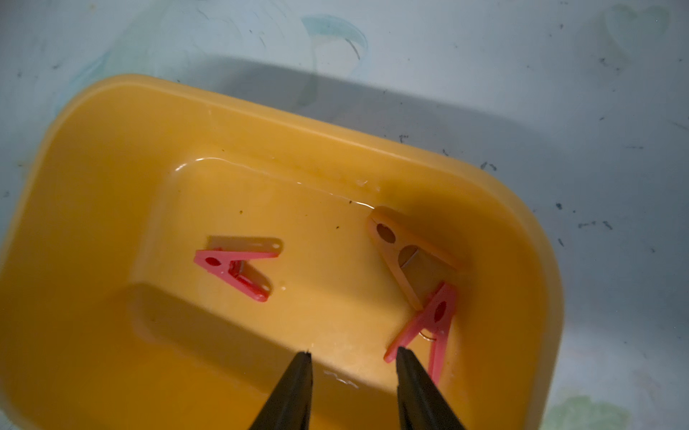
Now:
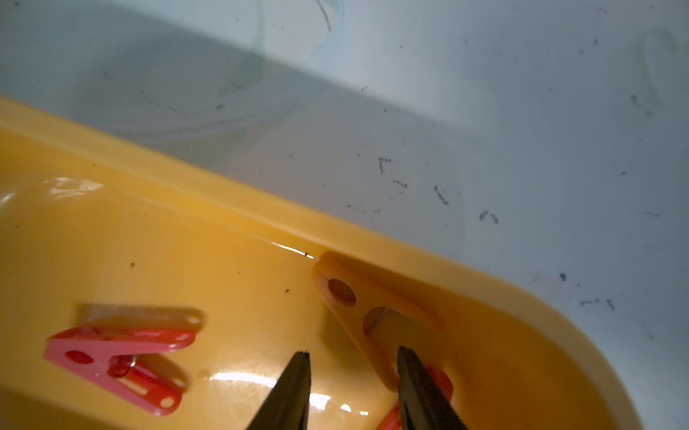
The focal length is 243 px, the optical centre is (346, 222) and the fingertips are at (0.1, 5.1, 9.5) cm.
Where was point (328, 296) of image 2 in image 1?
[376, 234]
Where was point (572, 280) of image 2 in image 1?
[568, 208]
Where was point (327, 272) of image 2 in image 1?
[377, 218]
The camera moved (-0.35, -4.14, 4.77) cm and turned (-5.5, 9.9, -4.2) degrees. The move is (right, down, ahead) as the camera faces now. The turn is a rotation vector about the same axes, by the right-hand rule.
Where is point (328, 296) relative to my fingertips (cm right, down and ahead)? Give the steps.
Same point in image 1: (376, 234)
Lens distortion: small
Without the rotation = (376, 234) rotated by (5.5, -9.9, 4.2) degrees = (334, 211)
Shift in y = 211 - 296 = -85 px
Pixels from centre = 211 - 222 = -11 px
Depth = (focal length · move down - pixels from centre · move ahead) / shift = (243 · (-4.14) - (-11) · 4.77) / (-85) = (-1006.02 - (-52.47)) / (-85) = -953.55 / (-85) = 11.2 cm
Right of the camera ≈ -0.8 cm
Down from the camera ≈ 3.2 cm
Offset = (right, down, depth) - fingertips = (-0.8, 3.2, 11.2) - (0.1, 5.1, 9.5) = (-0.9, -1.9, 1.7) cm
Would the fingertips close on that exact spot? no
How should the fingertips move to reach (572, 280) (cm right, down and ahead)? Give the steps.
Same point in image 1: (568, 208)
Lens distortion: small
Without the rotation = (568, 208) rotated by (5.5, -9.9, 4.2) degrees = (503, 201)
Shift in y = 201 - 280 = -79 px
Pixels from centre = 201 - 222 = -21 px
Depth = (focal length · move down - pixels from centre · move ahead) / shift = (243 · (-4.14) - (-21) · 4.77) / (-79) = (-1006.02 - (-100.17)) / (-79) = -905.85 / (-79) = 11.5 cm
Right of the camera = (x - centre x) · depth / focal length = (572 - 346) · 11.5 / 243 = 10.7 cm
Down from the camera = (y - centre y) · depth / focal length = (280 - 222) · 11.5 / 243 = 2.7 cm
Offset = (right, down, depth) - fingertips = (10.7, 2.7, 11.5) - (0.1, 5.1, 9.5) = (10.6, -2.4, 2.0) cm
Would the fingertips close on that exact spot? no
